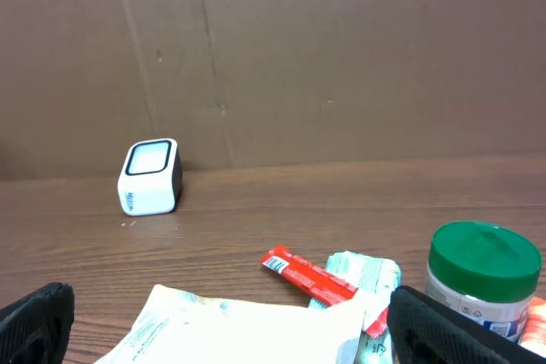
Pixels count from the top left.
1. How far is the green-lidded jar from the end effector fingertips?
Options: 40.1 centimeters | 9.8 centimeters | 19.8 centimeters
19.8 centimeters
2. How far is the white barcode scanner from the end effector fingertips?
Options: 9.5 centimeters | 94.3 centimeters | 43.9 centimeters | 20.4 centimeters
43.9 centimeters
